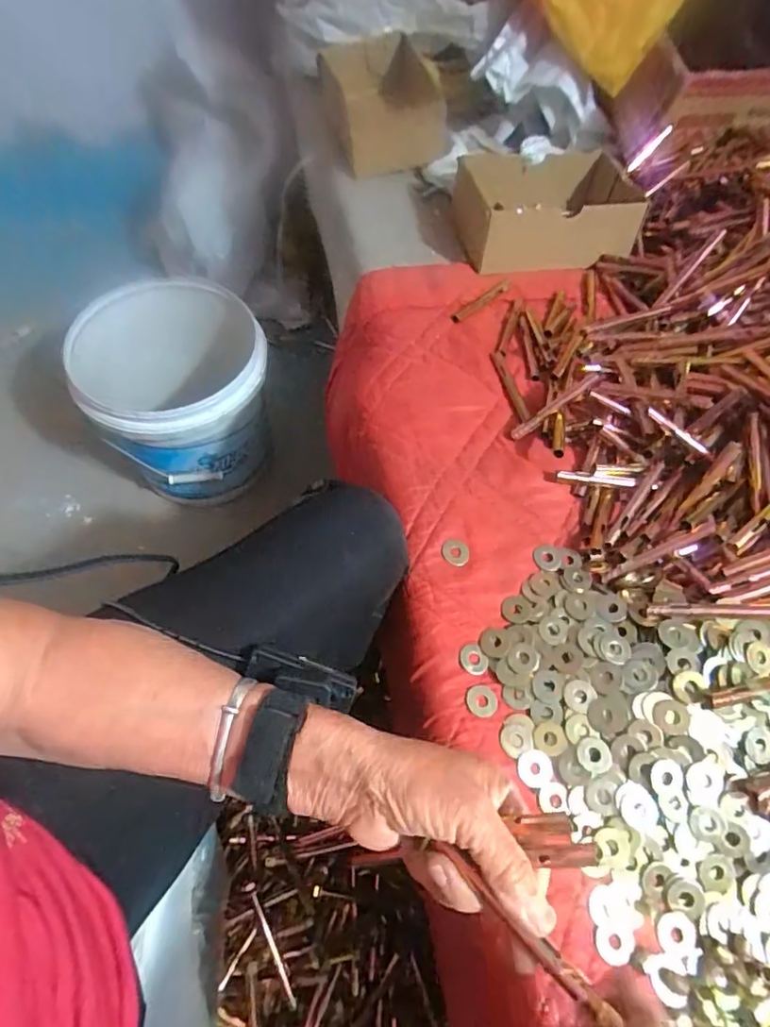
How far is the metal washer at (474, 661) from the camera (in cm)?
38.7
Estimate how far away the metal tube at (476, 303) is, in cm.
57.7
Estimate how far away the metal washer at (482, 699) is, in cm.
37.4
